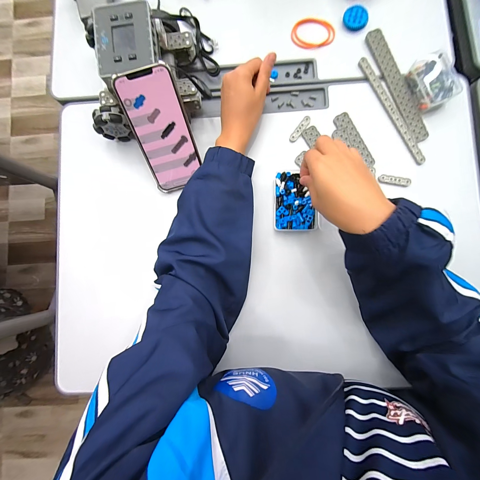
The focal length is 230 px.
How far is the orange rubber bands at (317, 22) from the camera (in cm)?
40.2
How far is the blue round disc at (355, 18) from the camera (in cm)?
39.5
